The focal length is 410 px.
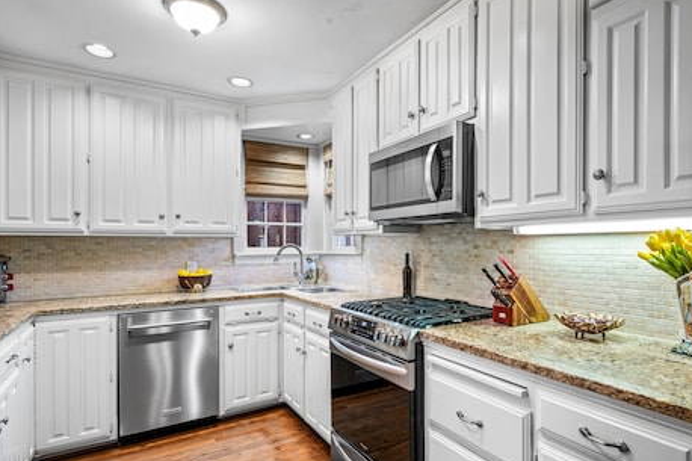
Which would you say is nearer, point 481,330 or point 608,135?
point 608,135

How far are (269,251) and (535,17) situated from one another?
118 inches

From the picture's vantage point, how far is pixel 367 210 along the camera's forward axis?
280 cm

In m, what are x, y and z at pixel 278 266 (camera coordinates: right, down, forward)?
(-0.65, 0.37, 4.08)

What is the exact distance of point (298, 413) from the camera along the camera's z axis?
2965 millimetres

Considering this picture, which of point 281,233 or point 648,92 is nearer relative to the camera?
point 648,92

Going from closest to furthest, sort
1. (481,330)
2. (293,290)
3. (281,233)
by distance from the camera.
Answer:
(481,330)
(293,290)
(281,233)

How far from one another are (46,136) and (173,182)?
2.70 feet

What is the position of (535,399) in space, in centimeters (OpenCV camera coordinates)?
(60, 54, 123)

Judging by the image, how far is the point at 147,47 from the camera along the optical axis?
108 inches

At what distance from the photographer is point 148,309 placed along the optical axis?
288 centimetres

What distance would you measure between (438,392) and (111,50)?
9.33 ft

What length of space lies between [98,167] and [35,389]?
1.54 metres

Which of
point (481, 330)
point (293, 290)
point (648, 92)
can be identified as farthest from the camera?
point (293, 290)

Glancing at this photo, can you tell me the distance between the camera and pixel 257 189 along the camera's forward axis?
13.0ft

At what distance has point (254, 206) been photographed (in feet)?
13.4

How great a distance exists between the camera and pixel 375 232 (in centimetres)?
274

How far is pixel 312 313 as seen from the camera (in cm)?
276

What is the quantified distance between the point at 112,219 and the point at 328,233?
5.87 ft

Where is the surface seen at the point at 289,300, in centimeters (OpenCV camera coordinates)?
(-42, 54, 312)

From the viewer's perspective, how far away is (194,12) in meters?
2.19

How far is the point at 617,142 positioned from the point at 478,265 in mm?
1099

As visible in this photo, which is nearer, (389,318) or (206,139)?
(389,318)
